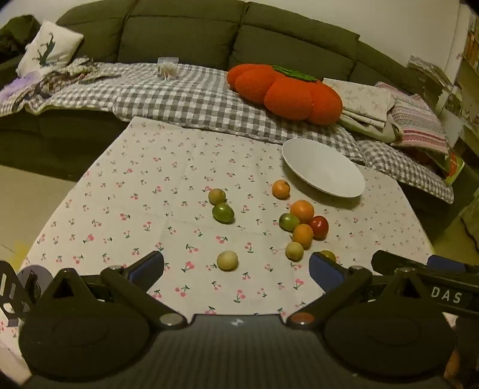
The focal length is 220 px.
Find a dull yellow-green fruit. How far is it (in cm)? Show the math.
Pixel: (295, 250)
Endpoints: (291, 260), (297, 242)
Apparent span = √((297 − 291)² + (260 − 242)²) = 19 px
Actual span ≈ 2.7 cm
Distance from the camera = focal length × actual span ÷ apparent span = 220 × 2.7 ÷ 19 = 31.3 cm
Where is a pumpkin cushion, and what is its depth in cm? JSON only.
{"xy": [292, 97], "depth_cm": 50.6}
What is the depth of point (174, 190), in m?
0.37
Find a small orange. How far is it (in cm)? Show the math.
Pixel: (301, 208)
Endpoints: (294, 202), (312, 218)
Apparent span = √((312 − 294)² + (218 − 202)²) = 24 px
Actual span ≈ 4.1 cm
Distance from the camera = focal length × actual span ÷ apparent span = 220 × 4.1 ÷ 24 = 37.6 cm
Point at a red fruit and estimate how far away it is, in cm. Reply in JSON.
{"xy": [320, 226], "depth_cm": 34.5}
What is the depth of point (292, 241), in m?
0.34
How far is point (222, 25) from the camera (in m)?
0.80
